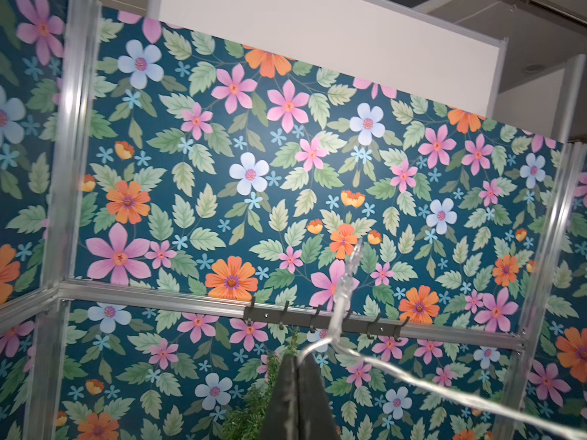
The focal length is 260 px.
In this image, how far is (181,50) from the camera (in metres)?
0.547

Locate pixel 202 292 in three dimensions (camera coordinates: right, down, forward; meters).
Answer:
(-0.214, 0.160, 0.622)

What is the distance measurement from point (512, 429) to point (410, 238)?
25.12 inches

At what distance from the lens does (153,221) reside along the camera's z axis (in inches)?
23.14

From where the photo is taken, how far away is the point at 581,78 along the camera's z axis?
2.377 ft

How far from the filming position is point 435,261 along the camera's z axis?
26.64 inches

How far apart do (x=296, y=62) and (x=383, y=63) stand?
29.5cm

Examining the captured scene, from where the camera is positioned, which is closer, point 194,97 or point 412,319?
point 194,97

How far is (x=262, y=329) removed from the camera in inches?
25.69

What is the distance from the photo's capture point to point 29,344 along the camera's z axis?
551 millimetres

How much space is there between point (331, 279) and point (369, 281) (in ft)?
0.329

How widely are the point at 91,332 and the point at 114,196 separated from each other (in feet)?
0.980

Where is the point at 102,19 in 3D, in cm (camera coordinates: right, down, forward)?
(-37.7, -37.2, 52.5)

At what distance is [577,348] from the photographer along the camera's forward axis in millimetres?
623

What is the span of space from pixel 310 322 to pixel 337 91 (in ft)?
1.710

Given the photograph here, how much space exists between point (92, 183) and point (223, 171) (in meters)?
0.269

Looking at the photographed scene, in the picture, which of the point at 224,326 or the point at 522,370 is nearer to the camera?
the point at 224,326

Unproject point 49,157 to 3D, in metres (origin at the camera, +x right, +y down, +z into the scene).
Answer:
(-0.469, -0.114, 0.514)

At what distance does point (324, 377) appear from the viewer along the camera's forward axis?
0.686 m

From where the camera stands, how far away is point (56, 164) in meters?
0.526

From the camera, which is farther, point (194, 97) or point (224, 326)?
point (224, 326)

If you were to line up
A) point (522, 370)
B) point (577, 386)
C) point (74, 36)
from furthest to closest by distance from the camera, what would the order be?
point (522, 370)
point (577, 386)
point (74, 36)

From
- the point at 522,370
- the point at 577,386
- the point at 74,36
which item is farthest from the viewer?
the point at 522,370
